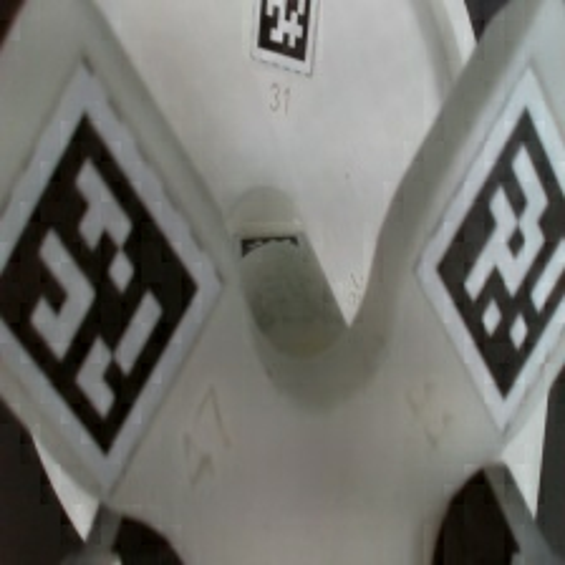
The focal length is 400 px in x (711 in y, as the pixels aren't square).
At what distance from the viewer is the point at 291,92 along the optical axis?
170 millimetres

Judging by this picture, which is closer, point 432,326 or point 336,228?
point 432,326

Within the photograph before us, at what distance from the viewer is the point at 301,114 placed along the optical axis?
17.2cm

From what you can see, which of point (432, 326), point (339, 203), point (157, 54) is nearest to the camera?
point (432, 326)

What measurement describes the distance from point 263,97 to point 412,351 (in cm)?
11.9

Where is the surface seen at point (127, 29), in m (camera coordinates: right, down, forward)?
(-0.062, -0.055, 0.157)

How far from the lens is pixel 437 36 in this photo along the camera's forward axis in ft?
0.565

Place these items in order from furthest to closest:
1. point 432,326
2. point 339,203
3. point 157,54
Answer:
1. point 339,203
2. point 157,54
3. point 432,326

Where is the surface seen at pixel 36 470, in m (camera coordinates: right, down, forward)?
(-0.116, 0.050, 0.185)

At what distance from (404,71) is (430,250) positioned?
0.408ft

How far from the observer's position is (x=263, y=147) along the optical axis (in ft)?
0.565

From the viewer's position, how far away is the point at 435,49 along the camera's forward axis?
0.173m

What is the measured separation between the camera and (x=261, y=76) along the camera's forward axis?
0.548 feet

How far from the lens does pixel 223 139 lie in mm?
169

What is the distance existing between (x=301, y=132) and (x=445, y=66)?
0.065 m

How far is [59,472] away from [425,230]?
18.1 centimetres

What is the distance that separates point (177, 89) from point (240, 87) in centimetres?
2.6

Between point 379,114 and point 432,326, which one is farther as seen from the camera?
point 379,114

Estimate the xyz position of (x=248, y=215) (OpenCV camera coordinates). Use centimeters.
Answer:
(-1.7, -1.5, 17.5)

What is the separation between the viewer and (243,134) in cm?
17.0

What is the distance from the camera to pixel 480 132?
0.059 metres
